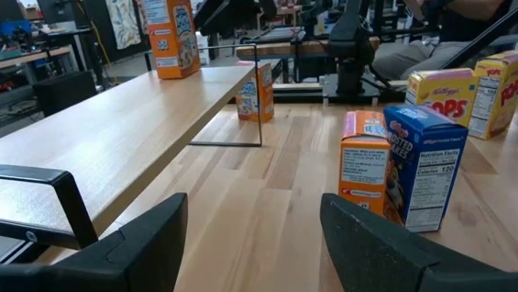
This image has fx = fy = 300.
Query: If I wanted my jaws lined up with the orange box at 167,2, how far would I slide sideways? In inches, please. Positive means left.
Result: +3.8
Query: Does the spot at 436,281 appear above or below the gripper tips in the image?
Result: below
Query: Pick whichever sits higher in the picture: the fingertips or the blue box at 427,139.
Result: the blue box at 427,139
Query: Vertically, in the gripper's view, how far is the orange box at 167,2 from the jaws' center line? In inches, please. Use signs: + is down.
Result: -4.4
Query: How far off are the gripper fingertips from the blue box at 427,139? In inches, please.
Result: 9.1
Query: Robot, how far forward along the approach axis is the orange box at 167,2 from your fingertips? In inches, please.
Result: 13.3
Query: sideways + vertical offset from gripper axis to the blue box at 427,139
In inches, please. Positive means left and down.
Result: (-6.5, +0.8)
